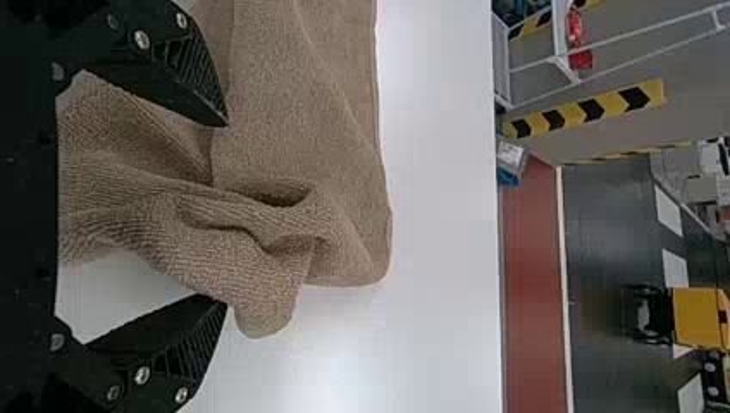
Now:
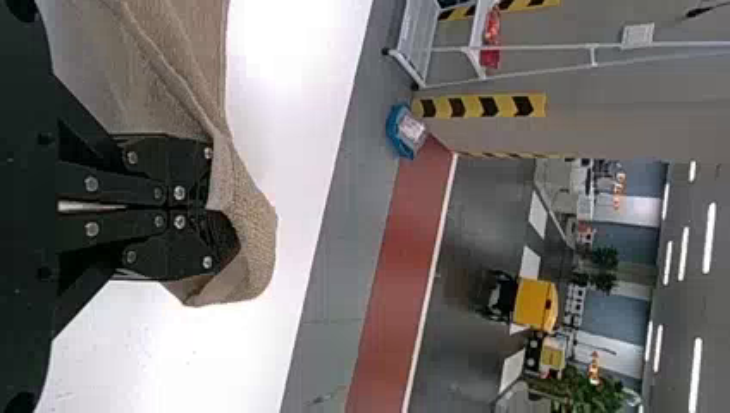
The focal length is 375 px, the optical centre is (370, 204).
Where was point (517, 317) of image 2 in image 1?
[681, 338]
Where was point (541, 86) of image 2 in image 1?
[653, 72]
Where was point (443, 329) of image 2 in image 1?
[593, 364]
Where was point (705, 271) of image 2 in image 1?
out of view
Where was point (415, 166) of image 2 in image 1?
[521, 190]
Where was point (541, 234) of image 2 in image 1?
[678, 233]
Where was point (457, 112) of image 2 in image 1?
[555, 124]
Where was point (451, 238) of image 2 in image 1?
[576, 259]
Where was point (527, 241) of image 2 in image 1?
[664, 244]
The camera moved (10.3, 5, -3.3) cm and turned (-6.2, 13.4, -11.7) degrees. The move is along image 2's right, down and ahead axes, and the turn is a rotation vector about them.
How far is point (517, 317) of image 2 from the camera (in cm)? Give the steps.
Same point in image 1: (681, 338)
Lens distortion: small
With the camera's turn undone = (681, 338) rotated by (6.2, -13.4, 11.7) degrees = (525, 321)
Parallax in x = 525 − 517 = 8 px, too small to triangulate
Estimated depth ≈ 424.3 cm
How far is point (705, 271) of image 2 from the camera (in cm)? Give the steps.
Same point in image 1: out of view, so can't triangulate
Estimated depth ≈ 665.4 cm
